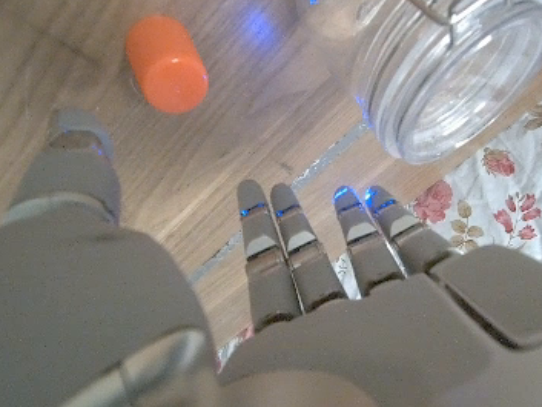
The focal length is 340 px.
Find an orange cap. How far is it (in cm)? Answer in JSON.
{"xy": [168, 62], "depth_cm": 13.1}
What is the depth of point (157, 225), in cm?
24.5
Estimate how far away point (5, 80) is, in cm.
12.9
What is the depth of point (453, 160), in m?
0.465
